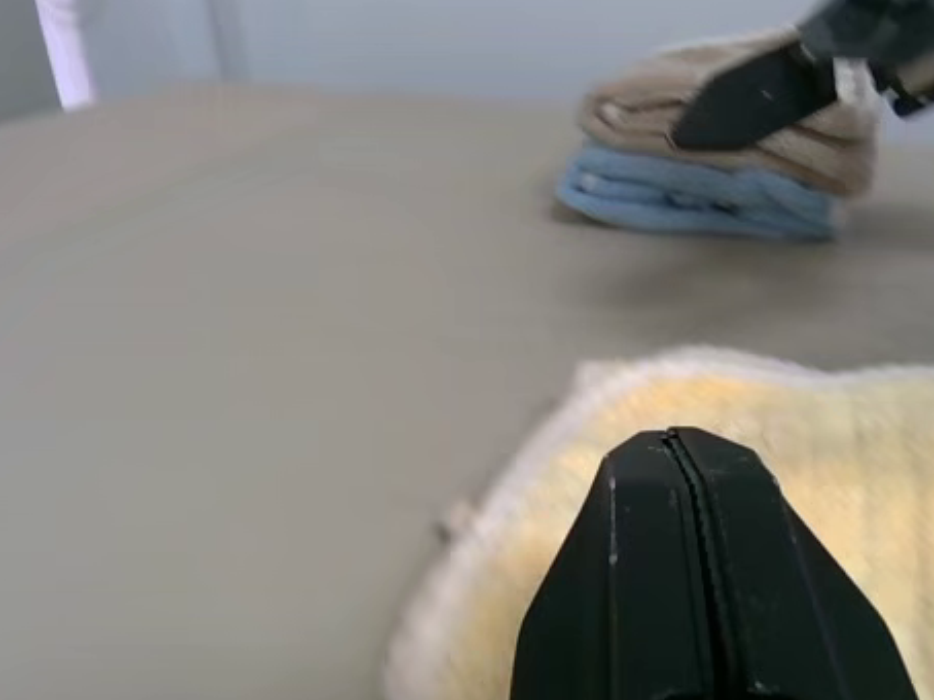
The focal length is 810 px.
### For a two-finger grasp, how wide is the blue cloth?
0.035 m

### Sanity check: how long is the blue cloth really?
0.138 m

